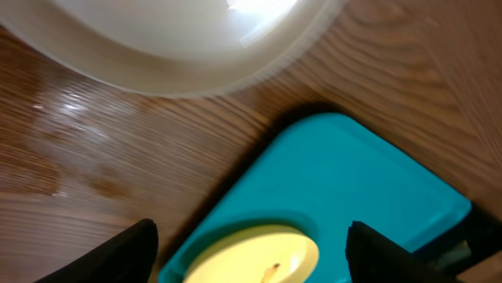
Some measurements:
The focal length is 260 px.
> In the wrist cam view, is the white plate @ (171, 48) up or down from where the gripper points, and by how much? In centimeters, please.
5.5 cm up
> Is the gripper going to be short of the white plate @ (171, 48) even after moving 4.1 cm in the direction it points?
Yes
> Based on this wrist cam shot, is the white plate @ (171, 48) left of where the TCP is now?
Yes
